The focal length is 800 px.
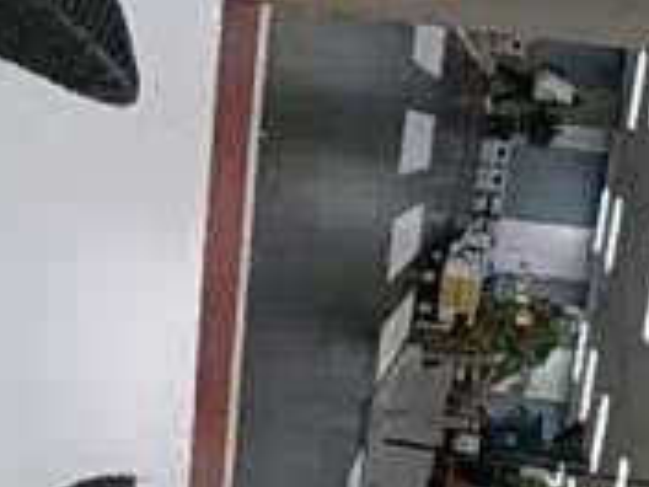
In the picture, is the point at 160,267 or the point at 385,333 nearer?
the point at 160,267

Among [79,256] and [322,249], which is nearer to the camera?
[79,256]

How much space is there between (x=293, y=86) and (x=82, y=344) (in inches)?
124.64

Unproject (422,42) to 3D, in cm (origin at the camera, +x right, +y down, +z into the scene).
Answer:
(84.9, -170.3, 682.9)

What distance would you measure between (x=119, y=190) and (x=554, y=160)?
12.142 meters

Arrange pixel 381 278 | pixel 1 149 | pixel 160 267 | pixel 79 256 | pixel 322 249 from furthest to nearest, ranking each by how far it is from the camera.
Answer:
1. pixel 381 278
2. pixel 322 249
3. pixel 160 267
4. pixel 79 256
5. pixel 1 149

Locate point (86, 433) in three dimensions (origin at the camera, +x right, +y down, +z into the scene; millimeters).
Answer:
(-145, 118, 515)

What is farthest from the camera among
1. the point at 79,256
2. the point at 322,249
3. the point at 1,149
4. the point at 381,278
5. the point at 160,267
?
the point at 381,278

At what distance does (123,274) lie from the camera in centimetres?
53.7

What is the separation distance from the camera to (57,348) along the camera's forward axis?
47.2 centimetres

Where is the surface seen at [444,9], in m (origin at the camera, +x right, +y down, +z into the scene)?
(0.365, -0.701, 2.404)

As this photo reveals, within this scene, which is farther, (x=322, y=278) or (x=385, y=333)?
(x=385, y=333)

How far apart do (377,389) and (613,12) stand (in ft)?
16.833

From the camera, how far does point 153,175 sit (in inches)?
22.05

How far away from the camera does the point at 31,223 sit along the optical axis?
0.436 m

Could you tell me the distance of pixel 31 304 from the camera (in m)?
0.444

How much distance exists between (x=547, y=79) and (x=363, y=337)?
24.631ft

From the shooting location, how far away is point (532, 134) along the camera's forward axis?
1215.0 centimetres

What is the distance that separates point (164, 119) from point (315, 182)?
3.575m

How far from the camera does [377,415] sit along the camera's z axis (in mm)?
6744

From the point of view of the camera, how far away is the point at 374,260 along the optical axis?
6.021m

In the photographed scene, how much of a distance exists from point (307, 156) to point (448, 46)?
4915mm

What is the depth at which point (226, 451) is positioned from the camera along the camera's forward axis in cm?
330.0
